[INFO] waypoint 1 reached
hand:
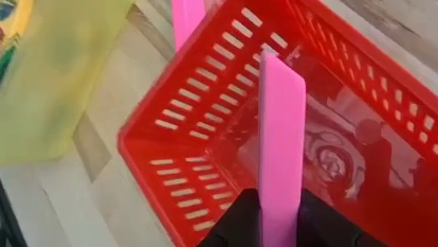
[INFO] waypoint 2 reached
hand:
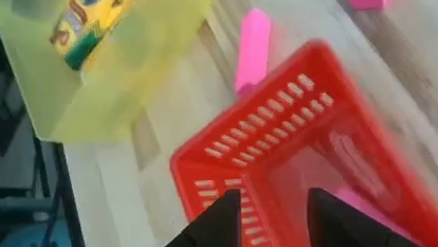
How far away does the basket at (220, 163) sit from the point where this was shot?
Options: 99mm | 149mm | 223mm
223mm
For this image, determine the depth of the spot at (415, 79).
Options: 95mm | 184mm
184mm
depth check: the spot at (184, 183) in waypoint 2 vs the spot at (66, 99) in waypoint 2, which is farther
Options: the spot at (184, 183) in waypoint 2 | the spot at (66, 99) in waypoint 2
the spot at (66, 99) in waypoint 2
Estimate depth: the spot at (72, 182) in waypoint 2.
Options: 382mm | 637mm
382mm
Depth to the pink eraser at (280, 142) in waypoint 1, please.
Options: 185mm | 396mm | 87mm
87mm
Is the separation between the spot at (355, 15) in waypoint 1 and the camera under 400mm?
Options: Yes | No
Yes
